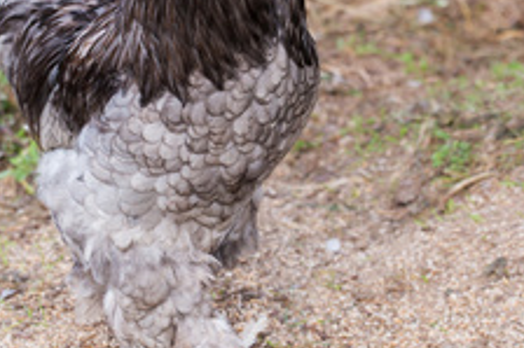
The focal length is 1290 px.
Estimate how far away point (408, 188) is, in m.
4.79
